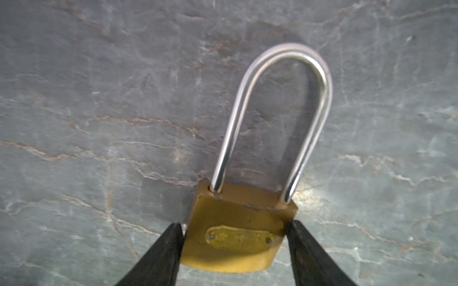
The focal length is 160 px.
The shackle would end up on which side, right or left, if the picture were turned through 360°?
Right
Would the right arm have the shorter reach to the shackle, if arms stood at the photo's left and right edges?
Yes
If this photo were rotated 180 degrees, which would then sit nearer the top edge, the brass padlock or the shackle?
The brass padlock
